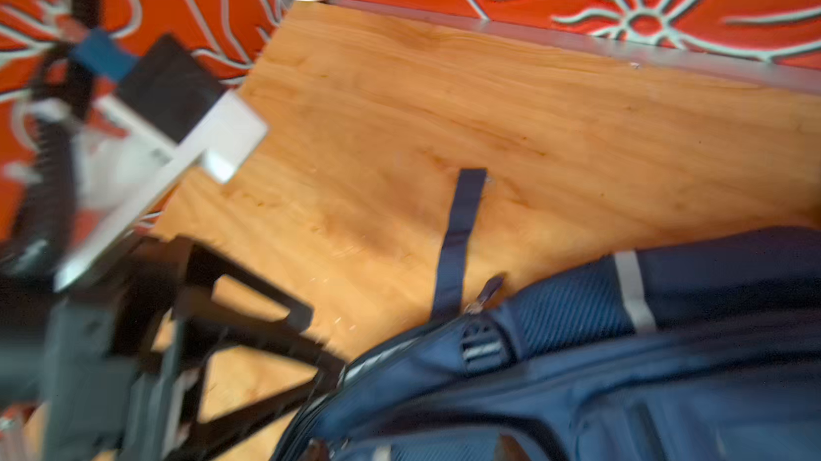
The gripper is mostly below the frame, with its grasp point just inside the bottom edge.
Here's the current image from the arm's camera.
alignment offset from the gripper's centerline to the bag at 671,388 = 0.130 metres right, 0.039 metres down
